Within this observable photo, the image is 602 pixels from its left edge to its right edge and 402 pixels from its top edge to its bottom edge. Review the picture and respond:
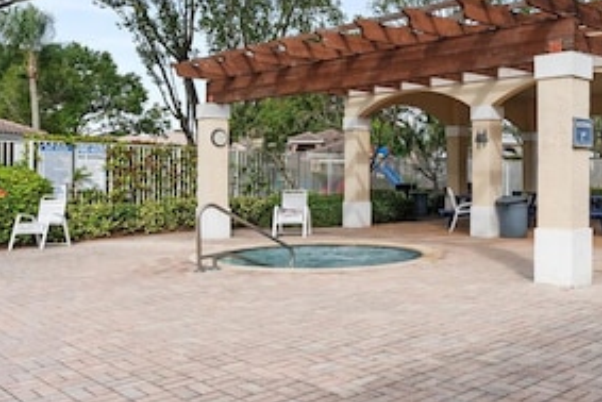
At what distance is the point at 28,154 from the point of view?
14.3m

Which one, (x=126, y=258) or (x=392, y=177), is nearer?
(x=126, y=258)

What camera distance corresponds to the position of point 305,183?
62.4 ft

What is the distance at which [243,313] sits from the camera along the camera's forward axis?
22.7 feet

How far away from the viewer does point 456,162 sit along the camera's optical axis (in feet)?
58.8

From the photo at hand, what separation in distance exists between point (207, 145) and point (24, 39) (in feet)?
77.1

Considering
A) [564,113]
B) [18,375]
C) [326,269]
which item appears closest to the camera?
[18,375]

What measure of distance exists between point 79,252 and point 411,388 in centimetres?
921

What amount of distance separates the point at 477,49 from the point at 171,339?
5.84 meters

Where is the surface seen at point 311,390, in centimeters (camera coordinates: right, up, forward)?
(9, -122, 446)

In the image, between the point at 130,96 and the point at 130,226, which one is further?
the point at 130,96

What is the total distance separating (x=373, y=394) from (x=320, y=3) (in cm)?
1485

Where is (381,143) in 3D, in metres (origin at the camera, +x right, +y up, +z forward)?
(2.53, 1.77, 20.38)

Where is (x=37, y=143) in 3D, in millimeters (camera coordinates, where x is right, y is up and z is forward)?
(-5114, 1179, 14298)

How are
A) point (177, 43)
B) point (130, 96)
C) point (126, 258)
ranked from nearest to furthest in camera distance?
point (126, 258) → point (177, 43) → point (130, 96)

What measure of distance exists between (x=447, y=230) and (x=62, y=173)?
27.5ft

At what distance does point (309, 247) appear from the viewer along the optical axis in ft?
41.5

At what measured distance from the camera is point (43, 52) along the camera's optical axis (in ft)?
118

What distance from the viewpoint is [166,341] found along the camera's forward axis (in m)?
5.92

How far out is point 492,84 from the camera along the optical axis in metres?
13.7

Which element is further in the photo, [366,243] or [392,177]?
[392,177]

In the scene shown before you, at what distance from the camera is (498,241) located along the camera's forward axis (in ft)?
42.6

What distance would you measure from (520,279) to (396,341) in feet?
11.5
